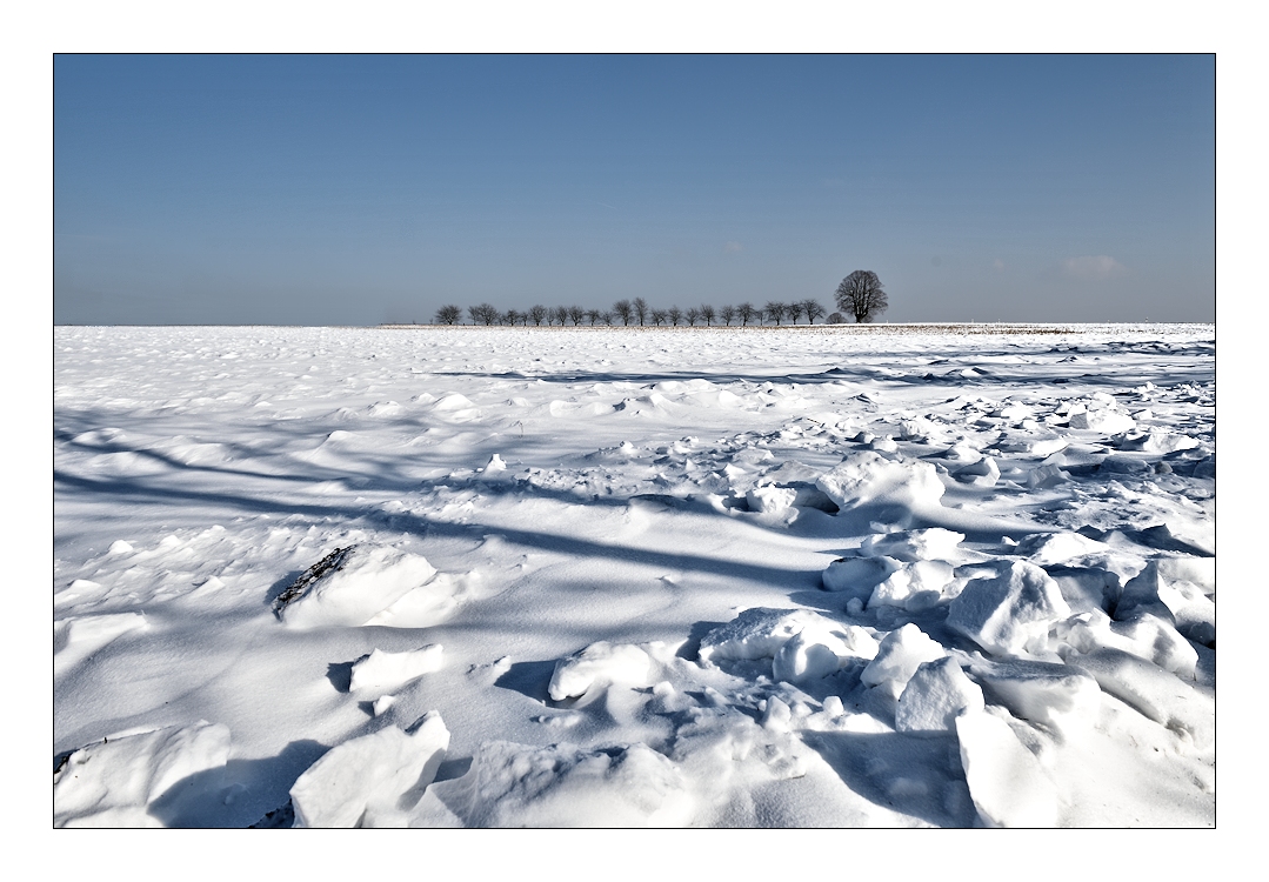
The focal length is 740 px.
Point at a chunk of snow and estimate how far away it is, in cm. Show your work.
Position in the image: (578, 787)
Endpoints: (474, 784), (689, 792)
Span in the image = √((689 - 474)² + (792 - 784)²) = 215 px
Physical span ≈ 38.0 cm
Distance = focal length · physical span / span in the image = 740 · 38.0 / 215 = 130.8 cm
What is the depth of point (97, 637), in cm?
183.8
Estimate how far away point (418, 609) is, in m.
1.935
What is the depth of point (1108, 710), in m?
1.434
